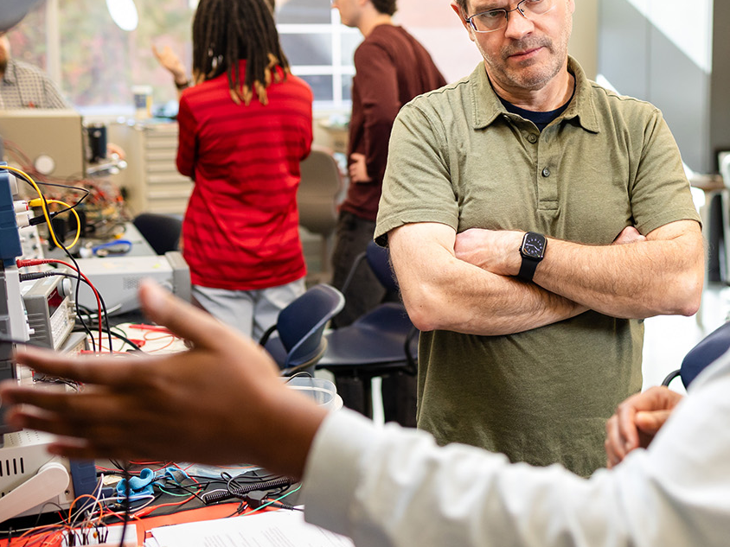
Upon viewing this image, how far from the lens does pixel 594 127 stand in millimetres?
1715

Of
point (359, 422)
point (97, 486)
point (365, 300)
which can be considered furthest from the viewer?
point (365, 300)

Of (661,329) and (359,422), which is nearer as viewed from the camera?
(359,422)

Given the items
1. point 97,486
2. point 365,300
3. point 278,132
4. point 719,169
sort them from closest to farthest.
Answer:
1. point 97,486
2. point 278,132
3. point 365,300
4. point 719,169

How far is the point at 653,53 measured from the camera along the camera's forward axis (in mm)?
6998

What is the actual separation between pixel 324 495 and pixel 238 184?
8.84 ft

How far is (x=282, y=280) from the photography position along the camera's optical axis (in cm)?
348

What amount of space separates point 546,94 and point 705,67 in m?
5.20

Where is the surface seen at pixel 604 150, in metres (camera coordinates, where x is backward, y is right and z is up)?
(-1.71, 0.44, 0.22)

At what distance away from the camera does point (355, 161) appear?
3813mm

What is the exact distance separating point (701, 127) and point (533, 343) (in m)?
5.36

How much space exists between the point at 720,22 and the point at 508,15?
5.21m

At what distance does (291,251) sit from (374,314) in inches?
18.7

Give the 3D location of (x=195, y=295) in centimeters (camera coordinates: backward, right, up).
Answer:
(-346, -59, -7)

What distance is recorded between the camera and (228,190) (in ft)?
11.1

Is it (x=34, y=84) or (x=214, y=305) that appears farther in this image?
(x=34, y=84)

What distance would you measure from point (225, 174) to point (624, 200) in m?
1.94

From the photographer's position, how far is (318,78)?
29.2ft

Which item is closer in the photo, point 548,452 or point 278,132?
point 548,452

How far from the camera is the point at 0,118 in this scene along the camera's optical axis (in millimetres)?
3789

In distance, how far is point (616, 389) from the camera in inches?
66.2

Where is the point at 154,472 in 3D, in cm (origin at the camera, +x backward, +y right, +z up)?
(-174, -37, -35)

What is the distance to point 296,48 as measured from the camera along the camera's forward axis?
8.86 meters
